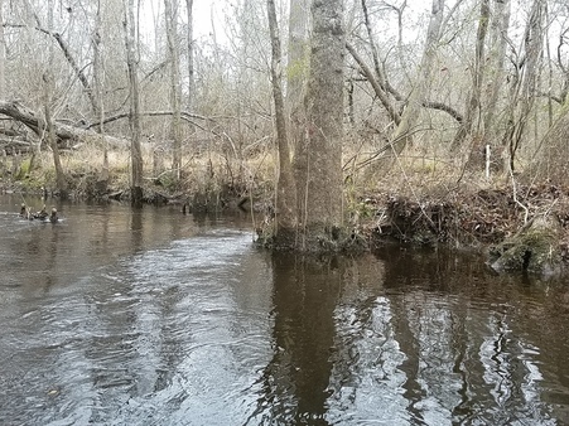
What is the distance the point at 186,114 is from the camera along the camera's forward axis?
21750mm

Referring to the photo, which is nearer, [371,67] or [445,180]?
[445,180]

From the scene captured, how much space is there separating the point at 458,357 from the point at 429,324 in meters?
1.05

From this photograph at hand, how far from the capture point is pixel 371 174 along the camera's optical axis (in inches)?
503

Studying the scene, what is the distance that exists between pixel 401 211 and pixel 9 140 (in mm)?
18469

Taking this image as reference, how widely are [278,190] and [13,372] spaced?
6714 mm

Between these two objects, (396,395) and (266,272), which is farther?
(266,272)

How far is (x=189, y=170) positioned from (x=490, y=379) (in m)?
16.4

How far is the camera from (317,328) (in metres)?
6.31

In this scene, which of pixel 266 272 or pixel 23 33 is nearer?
pixel 266 272

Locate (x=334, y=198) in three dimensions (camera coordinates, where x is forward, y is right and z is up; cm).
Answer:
(1066, 97, 28)

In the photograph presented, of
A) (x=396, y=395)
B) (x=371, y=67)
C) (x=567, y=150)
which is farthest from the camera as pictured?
(x=371, y=67)

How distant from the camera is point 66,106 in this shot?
2505 cm

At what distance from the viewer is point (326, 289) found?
817 cm

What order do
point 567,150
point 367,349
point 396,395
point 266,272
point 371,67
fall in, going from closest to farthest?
point 396,395 < point 367,349 < point 266,272 < point 567,150 < point 371,67

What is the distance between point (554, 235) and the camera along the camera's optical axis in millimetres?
9759

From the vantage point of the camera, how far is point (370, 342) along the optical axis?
19.5 feet

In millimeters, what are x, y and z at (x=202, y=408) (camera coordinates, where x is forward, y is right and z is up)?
(4351, -650, -1553)

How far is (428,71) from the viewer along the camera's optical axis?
13800mm

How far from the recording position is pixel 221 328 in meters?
6.29

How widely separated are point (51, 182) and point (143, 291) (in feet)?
58.3

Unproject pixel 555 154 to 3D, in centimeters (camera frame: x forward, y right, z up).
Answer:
(1120, 540, 117)

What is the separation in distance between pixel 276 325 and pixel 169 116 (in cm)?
2150
